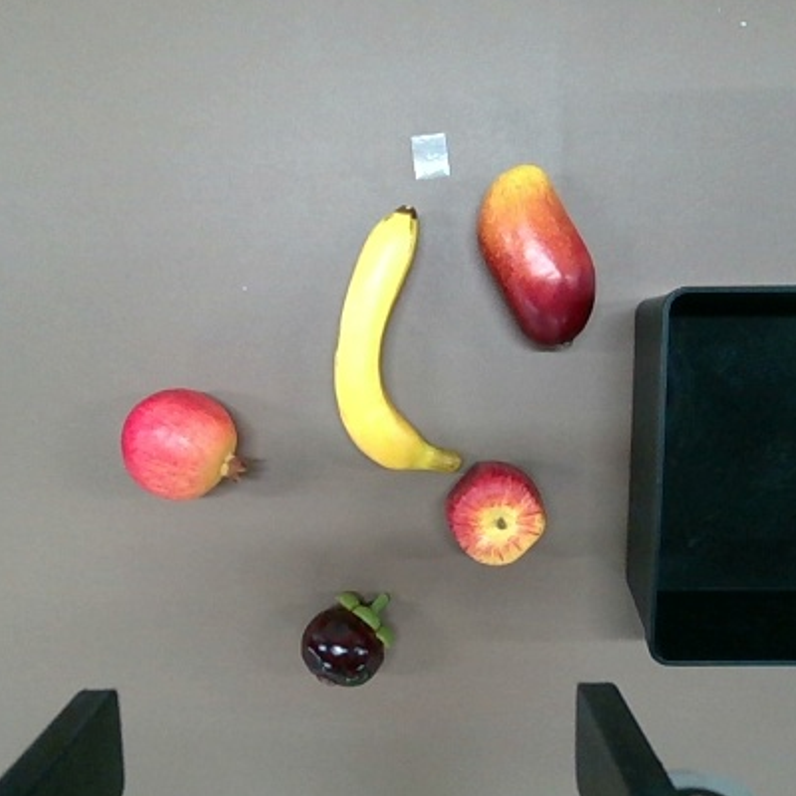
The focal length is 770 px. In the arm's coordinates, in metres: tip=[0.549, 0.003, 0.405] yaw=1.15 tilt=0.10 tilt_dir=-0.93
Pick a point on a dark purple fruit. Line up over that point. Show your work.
Dark purple fruit: pixel (345, 637)
Where the gripper would land: (416, 398)
Error right in the image ≈ -0.052 m
Error up in the image ≈ -0.166 m
Image right, in the arm's axes = (cos(yaw), sin(yaw)) = (cos(1.15), sin(1.15)) = (0.408, 0.913)
Image up, in the arm's axes = (-sin(yaw), cos(yaw)) = (-0.913, 0.408)
Move = error right * image right + error up * image up = -0.052 * (0.408, 0.913) + (-0.166) * (-0.913, 0.408) = (0.130, -0.115) m
New position = tip + move = (0.549, 0.003) + (0.130, -0.115) = (0.679, -0.112) m
Distance to move = sqrt(0.130^2 + (-0.115)^2) = 0.174 m
Lined up before moving (within 0.02 m)? 0.174 >= 0.02, so no
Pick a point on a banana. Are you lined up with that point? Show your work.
Banana: pixel (377, 424)
Where the gripper would land: (416, 398)
Error right in the image ≈ -0.026 m
Error up in the image ≈ -0.013 m
Image right, in the arm's axes = (cos(yaw), sin(yaw)) = (cos(1.15), sin(1.15)) = (0.408, 0.913)
Image up, in the arm's axes = (-sin(yaw), cos(yaw)) = (-0.913, 0.408)
Move = error right * image right + error up * image up = -0.026 * (0.408, 0.913) + (-0.013) * (-0.913, 0.408) = (0.001, -0.029) m
New position = tip + move = (0.549, 0.003) + (0.001, -0.029) = (0.550, -0.026) m
Distance to move = sqrt(0.001^2 + (-0.029)^2) = 0.029 m
Lined up (within 0.02 m)? 0.029 >= 0.02, so no
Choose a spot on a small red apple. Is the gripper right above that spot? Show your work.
Small red apple: pixel (496, 512)
Where the gripper would land: (416, 398)
Error right in the image ≈ 0.055 m
Error up in the image ≈ -0.069 m
Image right, in the arm's axes = (cos(yaw), sin(yaw)) = (cos(1.15), sin(1.15)) = (0.408, 0.913)
Image up, in the arm's axes = (-sin(yaw), cos(yaw)) = (-0.913, 0.408)
Move = error right * image right + error up * image up = 0.055 * (0.408, 0.913) + (-0.069) * (-0.913, 0.408) = (0.085, 0.022) m
New position = tip + move = (0.549, 0.003) + (0.085, 0.022) = (0.634, 0.025) m
Distance to move = sqrt(0.085^2 + 0.022^2) = 0.088 m
Lined up (within 0.02 m)? 0.088 >= 0.02, so no
